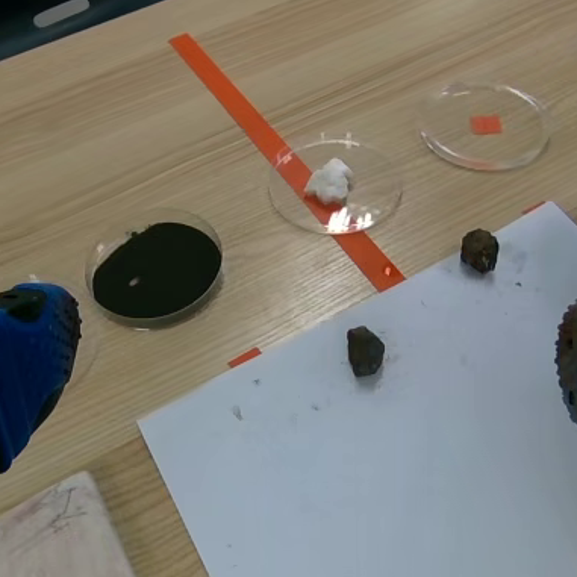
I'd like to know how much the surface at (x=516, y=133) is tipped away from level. about 1 deg
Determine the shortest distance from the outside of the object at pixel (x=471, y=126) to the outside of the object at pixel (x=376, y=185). about 3.4 centimetres
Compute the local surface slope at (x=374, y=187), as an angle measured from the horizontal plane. about 0 deg
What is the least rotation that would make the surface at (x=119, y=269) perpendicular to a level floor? about 88 deg
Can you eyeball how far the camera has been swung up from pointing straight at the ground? about 35 deg
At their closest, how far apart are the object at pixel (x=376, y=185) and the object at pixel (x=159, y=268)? about 4.8 centimetres
